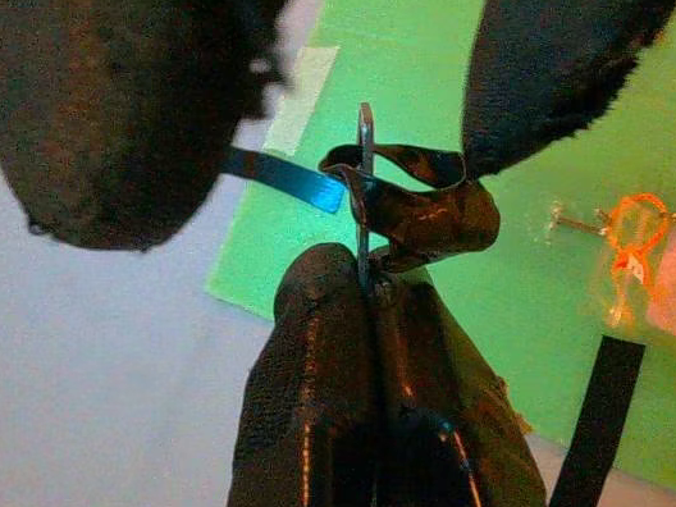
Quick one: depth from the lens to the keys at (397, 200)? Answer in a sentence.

The photo places the keys at (397, 200) at a depth of 0.078 metres.

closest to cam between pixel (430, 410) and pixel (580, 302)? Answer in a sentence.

For pixel (430, 410) versus pixel (580, 302), closer to the camera is pixel (430, 410).

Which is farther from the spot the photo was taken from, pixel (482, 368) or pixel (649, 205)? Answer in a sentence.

Out of pixel (482, 368) and pixel (649, 205), the one further from the camera is pixel (649, 205).

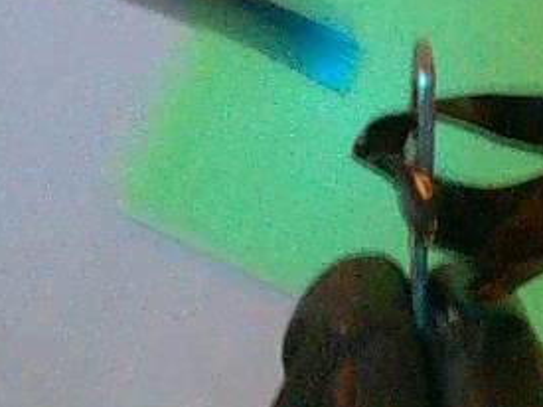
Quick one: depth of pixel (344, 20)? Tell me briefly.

The photo places pixel (344, 20) at a depth of 0.277 metres.

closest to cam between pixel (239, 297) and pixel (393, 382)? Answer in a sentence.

For pixel (239, 297) versus pixel (393, 382), closer to the camera is pixel (393, 382).

